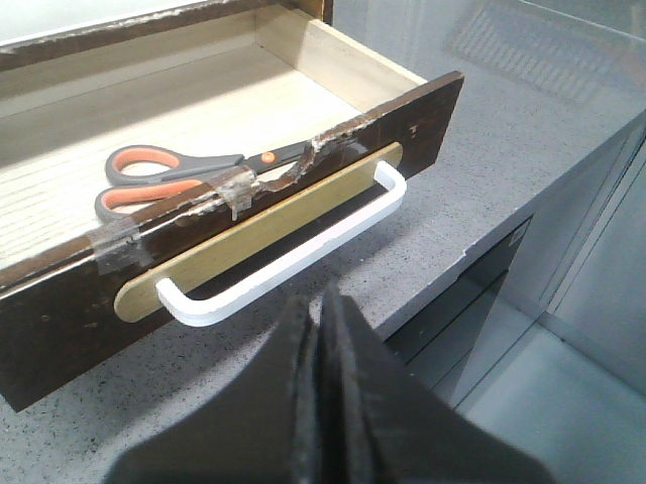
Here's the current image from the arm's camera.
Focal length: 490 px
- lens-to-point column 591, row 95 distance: 681 mm.
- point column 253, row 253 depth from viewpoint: 273 mm.
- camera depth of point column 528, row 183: 536 mm.
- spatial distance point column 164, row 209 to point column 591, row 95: 654 mm.
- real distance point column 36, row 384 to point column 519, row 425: 1199 mm.
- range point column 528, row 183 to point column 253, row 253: 374 mm.
